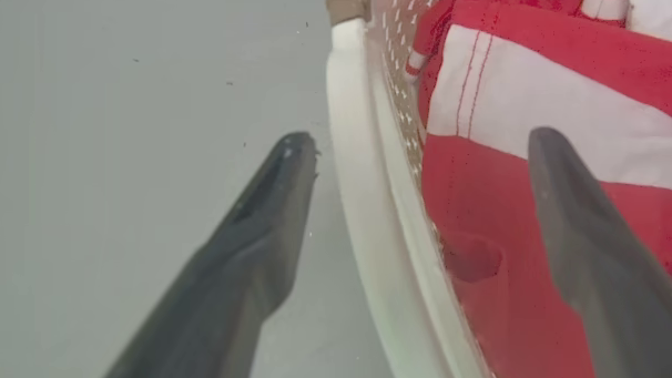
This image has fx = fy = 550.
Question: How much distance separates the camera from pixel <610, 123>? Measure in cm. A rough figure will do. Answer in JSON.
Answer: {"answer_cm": 20}

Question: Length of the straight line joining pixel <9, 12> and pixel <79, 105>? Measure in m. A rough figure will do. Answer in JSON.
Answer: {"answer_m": 0.07}

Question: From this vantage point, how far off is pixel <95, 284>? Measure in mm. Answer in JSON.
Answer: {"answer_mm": 310}

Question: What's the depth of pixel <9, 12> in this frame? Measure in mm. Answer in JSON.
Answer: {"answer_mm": 325}

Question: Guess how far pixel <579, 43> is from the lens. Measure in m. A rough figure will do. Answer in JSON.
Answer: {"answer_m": 0.19}

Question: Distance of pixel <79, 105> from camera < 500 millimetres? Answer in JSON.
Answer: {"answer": true}

